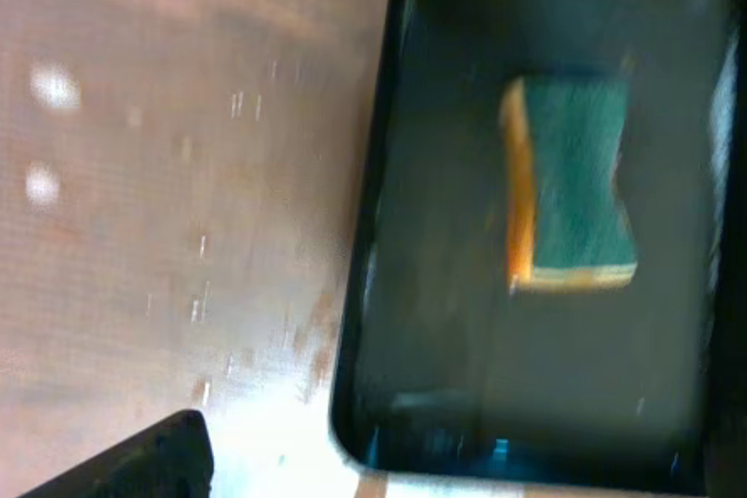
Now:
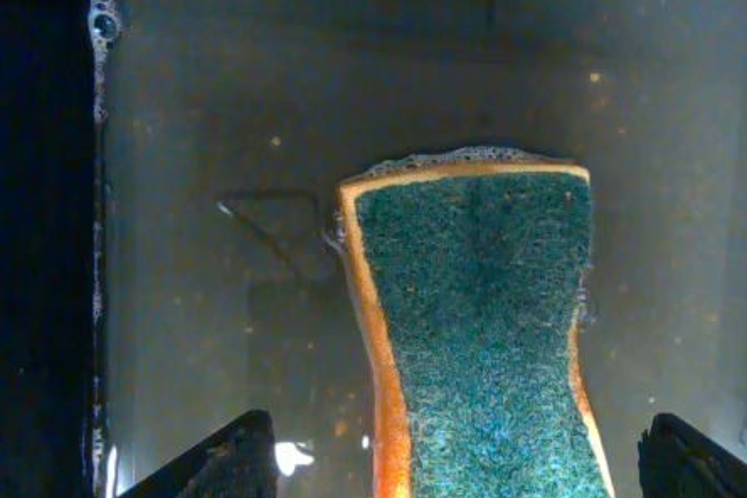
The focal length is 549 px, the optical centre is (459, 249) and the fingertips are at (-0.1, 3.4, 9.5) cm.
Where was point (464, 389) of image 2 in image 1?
[564, 178]
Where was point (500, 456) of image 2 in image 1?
[580, 212]
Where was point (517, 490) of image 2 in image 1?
[587, 230]
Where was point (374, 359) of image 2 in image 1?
[514, 172]
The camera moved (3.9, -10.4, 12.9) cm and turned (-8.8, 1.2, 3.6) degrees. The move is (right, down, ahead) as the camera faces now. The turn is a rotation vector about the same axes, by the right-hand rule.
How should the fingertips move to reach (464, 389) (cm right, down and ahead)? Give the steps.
Match in image 1: (564, 178)
Lens distortion: small
Corrected for the turn = (564, 178) rotated by (8.8, -1.2, -3.6) degrees = (548, 84)
Parallax in y = 84 - 389 = -305 px
Pixels from centre = 84 - 249 = -165 px
Depth = (focal length * move down - pixels from centre * move ahead) / parallax = (549 * (-10.4) - (-165) * 12.9) / (-305) = (-5709.6 - (-2128.5)) / (-305) = -3581.1 / (-305) = 11.7 cm
Right of the camera = (x - centre x) * depth / focal length = (464 - 459) * 11.7 / 549 = 0.1 cm
Down from the camera = (y - centre y) * depth / focal length = (389 - 249) * 11.7 / 549 = 3.0 cm
Offset = (right, down, depth) - fingertips = (0.1, 3.0, 11.7) - (-0.1, 3.4, 9.5) = (0.2, -0.4, 2.2) cm
If I closed now, would that point be between the fingertips? no
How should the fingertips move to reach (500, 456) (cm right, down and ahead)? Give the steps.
Match in image 1: (580, 212)
Lens distortion: small
Corrected for the turn = (580, 212) rotated by (8.8, -1.2, -3.6) degrees = (565, 119)
Parallax in y = 119 - 456 = -337 px
Pixels from centre = 119 - 249 = -130 px
Depth = (focal length * move down - pixels from centre * move ahead) / parallax = (549 * (-10.4) - (-130) * 12.9) / (-337) = (-5709.6 - (-1677)) / (-337) = -4032.6 / (-337) = 12.0 cm
Right of the camera = (x - centre x) * depth / focal length = (500 - 459) * 12.0 / 549 = 0.9 cm
Down from the camera = (y - centre y) * depth / focal length = (456 - 249) * 12.0 / 549 = 4.5 cm
Offset = (right, down, depth) - fingertips = (0.9, 4.5, 12.0) - (-0.1, 3.4, 9.5) = (1.0, 1.1, 2.5) cm
If I closed now, would that point be between the fingertips? no
